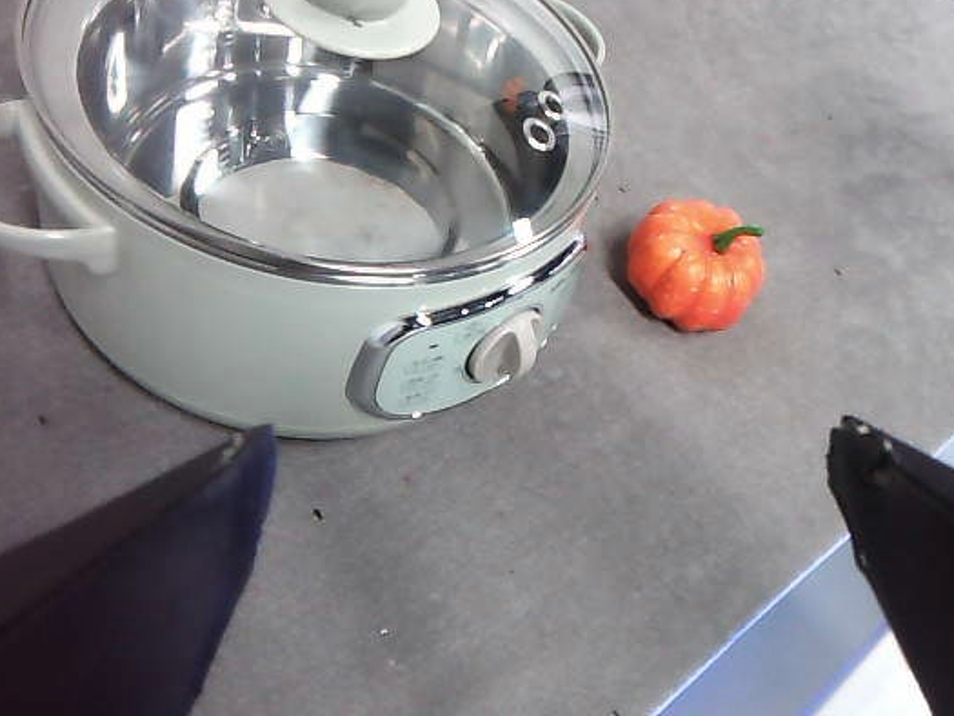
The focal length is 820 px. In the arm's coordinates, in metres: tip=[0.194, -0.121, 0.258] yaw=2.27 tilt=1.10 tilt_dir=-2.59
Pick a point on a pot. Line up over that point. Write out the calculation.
Pot: pixel (233, 337)
Spot straight below the gripper: below the picture
Gap right in the picture ≈ -0.080 m
Gap up in the picture ≈ 0.119 m
Picture right, in the arm's axes = (cos(yaw), sin(yaw)) = (cos(2.27), sin(2.27)) = (-0.644, 0.765)
Picture up, in the arm's axes = (-sin(yaw), cos(yaw)) = (-0.765, -0.644)
Move = gap right * picture right + gap up * picture up = -0.080 * (-0.644, 0.765) + 0.119 * (-0.765, -0.644) = (-0.040, -0.138) m
New position = tip + move = (0.194, -0.121) + (-0.040, -0.138) = (0.154, -0.259) m
Length of the move = sqrt((-0.040)^2 + (-0.138)^2) = 0.144 m
Lined up before the move (within 0.02 m)? 0.144 >= 0.02, so no
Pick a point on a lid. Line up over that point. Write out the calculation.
Lid: pixel (317, 79)
Spot straight below the gripper: below the picture
Gap right in the picture ≈ -0.084 m
Gap up in the picture ≈ 0.315 m
Picture right, in the arm's axes = (cos(yaw), sin(yaw)) = (cos(2.27), sin(2.27)) = (-0.644, 0.765)
Picture up, in the arm's axes = (-sin(yaw), cos(yaw)) = (-0.765, -0.644)
Move = gap right * picture right + gap up * picture up = -0.084 * (-0.644, 0.765) + 0.315 * (-0.765, -0.644) = (-0.187, -0.267) m
New position = tip + move = (0.194, -0.121) + (-0.187, -0.267) = (0.007, -0.388) m
Length of the move = sqrt((-0.187)^2 + (-0.267)^2) = 0.326 m
Lined up before the move (within 0.02 m)? 0.326 >= 0.02, so no
